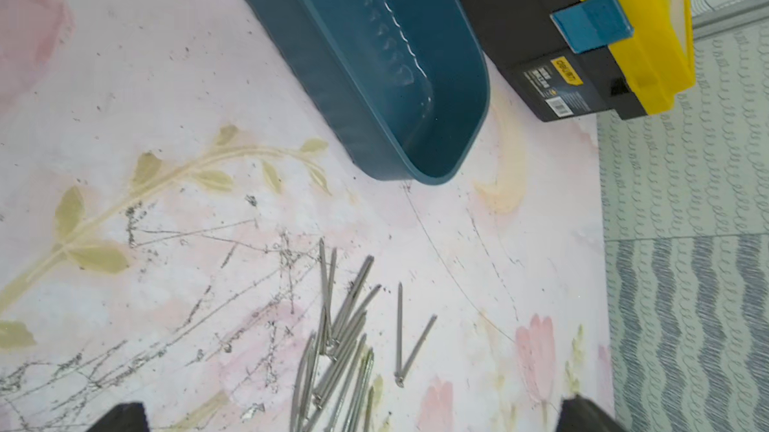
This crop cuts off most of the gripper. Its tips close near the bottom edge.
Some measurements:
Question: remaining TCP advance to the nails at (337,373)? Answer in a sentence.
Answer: In the pointing direction, the distance still to close between the jaws and the nails at (337,373) is 0.173 m.

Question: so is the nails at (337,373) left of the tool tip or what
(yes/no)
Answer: yes

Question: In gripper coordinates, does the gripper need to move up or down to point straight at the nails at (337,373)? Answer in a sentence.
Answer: In the end effector's frame, pointing straight at the nails at (337,373) requires the gripper to move down.

